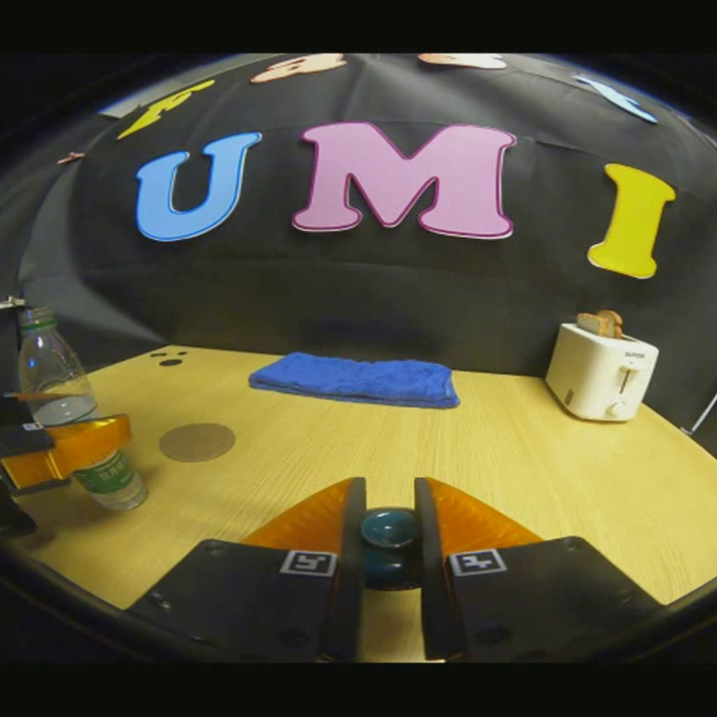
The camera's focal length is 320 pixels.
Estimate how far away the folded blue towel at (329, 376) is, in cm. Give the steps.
Real size ≈ 36.4 cm
Edges: (255, 370), (454, 387)
Size in pixels = √((454 - 255)² + (387 - 370)²) = 200 px
Distance from the camera = focal length × real size / size in pixels = 320 × 36.4 / 200 = 58.2 cm
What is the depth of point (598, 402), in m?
0.429
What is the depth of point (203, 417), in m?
0.413
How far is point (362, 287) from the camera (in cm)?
58.9
